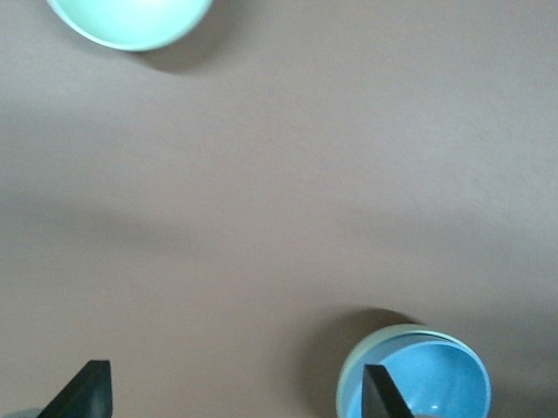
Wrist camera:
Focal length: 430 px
(1) So how far away from us is point (200, 358) in this picture? A rough figure will do. Spell it out.
Solution: forty-two centimetres
(2) Estimate the distance that separates the blue bowl located at (439, 385) and point (226, 340). A rough figure will do. Spell it out.
Solution: twenty-one centimetres
(3) What's the distance to point (347, 374) from the camera position? A rough figure will do. Spell it out.
Solution: thirty-six centimetres
(4) Where along the depth axis is the blue bowl located at (439, 385), counting from the camera? A rough figure will do. Spell it out.
Solution: forty centimetres
(5) Can you tell if point (324, 124) is more than 90 centimetres away from the camera?
Solution: nope
(6) Looking at this photo, what's the depth of point (94, 160)? A rough figure will do. Spell it out.
Solution: thirty-eight centimetres
